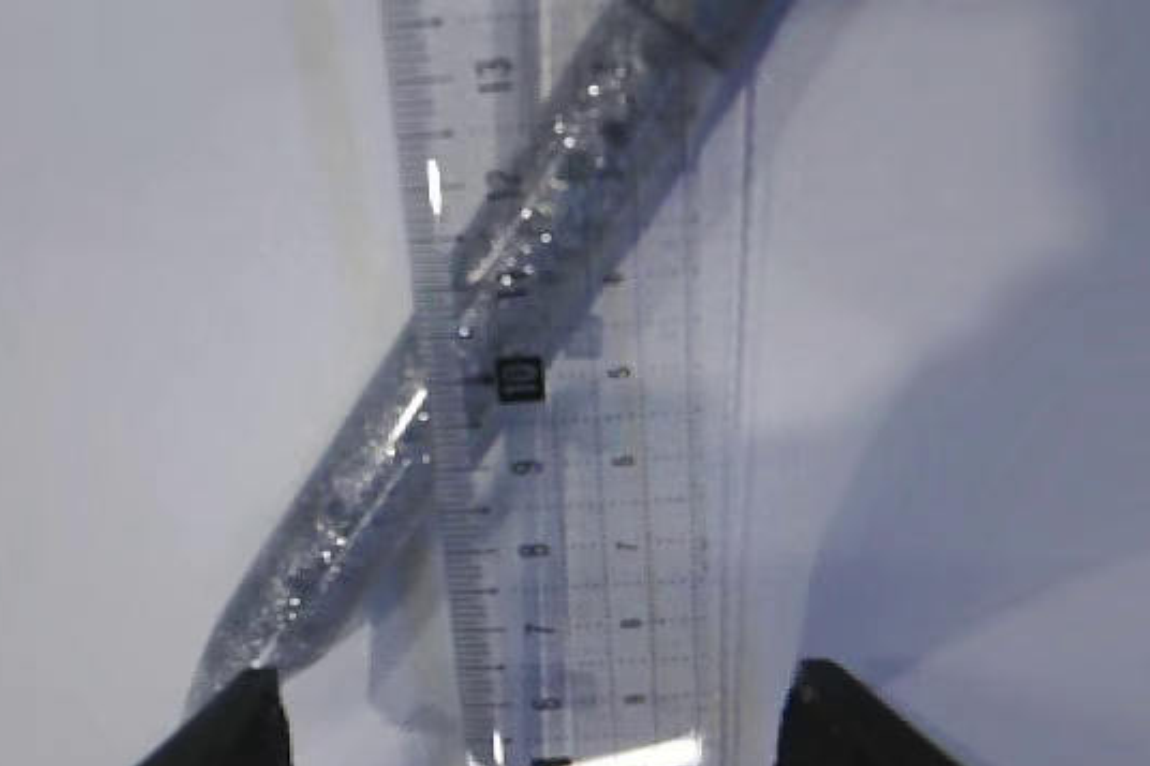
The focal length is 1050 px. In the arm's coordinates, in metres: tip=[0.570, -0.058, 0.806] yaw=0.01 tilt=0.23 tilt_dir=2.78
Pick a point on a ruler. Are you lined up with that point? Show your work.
Ruler: at (584, 440)
Where the gripper would land: (541, 660)
Offset right in the picture ≈ 0.004 m
Offset up in the picture ≈ 0.028 m
Picture right, in the arm's axes = (cos(yaw), sin(yaw)) = (cos(0.01), sin(0.01)) = (1.000, 0.010)
Picture up, in the arm's axes = (-sin(yaw), cos(yaw)) = (-0.010, 1.000)
Move = offset right × picture right + offset up × picture up = 0.004 × (1.000, 0.010) + 0.028 × (-0.010, 1.000) = (0.004, 0.028) m
New position = tip + move = (0.570, -0.058) + (0.004, 0.028) = (0.574, -0.030) m
Length of the move = √(0.004² + 0.028²) = 0.028 m
Lined up (within 0.02 m)? 0.028 ≥ 0.02, so no
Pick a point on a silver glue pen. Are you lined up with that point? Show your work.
Silver glue pen: at (655, 74)
Where the gripper would land: (541, 660)
Offset right in the picture ≈ 0.011 m
Offset up in the picture ≈ 0.067 m
Picture right, in the arm's axes = (cos(yaw), sin(yaw)) = (cos(0.01), sin(0.01)) = (1.000, 0.010)
Picture up, in the arm's axes = (-sin(yaw), cos(yaw)) = (-0.010, 1.000)
Move = offset right × picture right + offset up × picture up = 0.011 × (1.000, 0.010) + 0.067 × (-0.010, 1.000) = (0.010, 0.067) m
New position = tip + move = (0.570, -0.058) + (0.010, 0.067) = (0.580, 0.009) m
Length of the move = √(0.010² + 0.067²) = 0.068 m
Lined up (within 0.02 m)? 0.068 ≥ 0.02, so no
